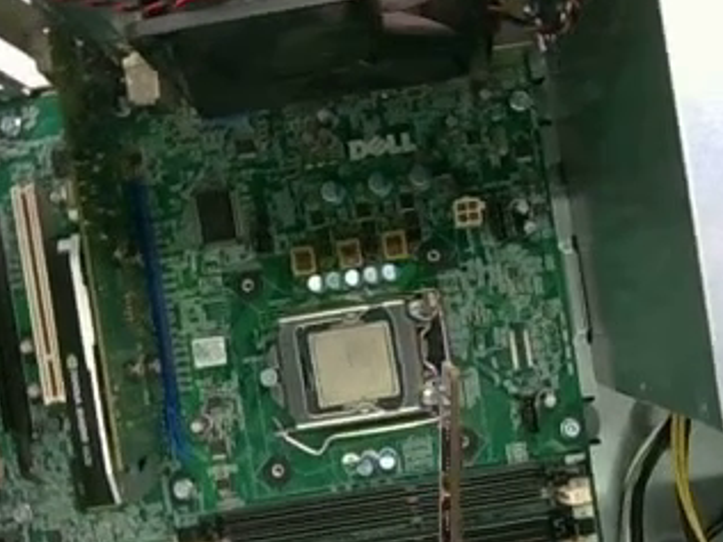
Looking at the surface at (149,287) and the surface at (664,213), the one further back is the surface at (149,287).
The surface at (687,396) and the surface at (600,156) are 0.097 m apart.
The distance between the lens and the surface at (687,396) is 0.243 m.
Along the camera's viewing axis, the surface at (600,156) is 0.306 m out.
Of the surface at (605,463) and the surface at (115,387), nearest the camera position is the surface at (115,387).
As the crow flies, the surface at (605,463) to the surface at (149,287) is 0.196 m.
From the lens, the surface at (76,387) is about 0.295 m away.
